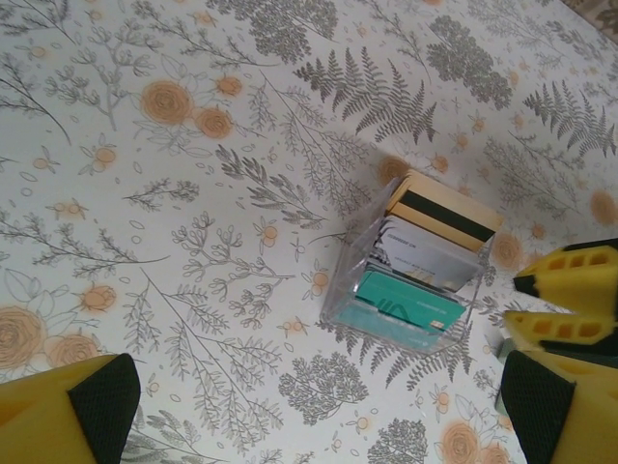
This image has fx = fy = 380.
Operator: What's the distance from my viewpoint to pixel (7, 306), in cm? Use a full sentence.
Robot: The camera is separated from pixel (7, 306) by 24.5 cm.
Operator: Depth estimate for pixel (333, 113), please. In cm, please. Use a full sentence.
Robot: The camera sees pixel (333, 113) at a depth of 35.8 cm.
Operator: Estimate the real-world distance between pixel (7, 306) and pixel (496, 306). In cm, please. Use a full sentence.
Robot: A straight line from pixel (7, 306) to pixel (496, 306) would be 40.7 cm long.
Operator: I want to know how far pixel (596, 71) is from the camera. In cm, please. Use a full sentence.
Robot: Along the camera's viewing axis, pixel (596, 71) is 51.1 cm out.
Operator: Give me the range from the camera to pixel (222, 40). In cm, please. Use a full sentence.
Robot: Seen from the camera, pixel (222, 40) lies at a depth of 33.6 cm.
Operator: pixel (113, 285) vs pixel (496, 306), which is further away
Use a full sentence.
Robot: Given pixel (113, 285) and pixel (496, 306), the farther one from the lens is pixel (496, 306).
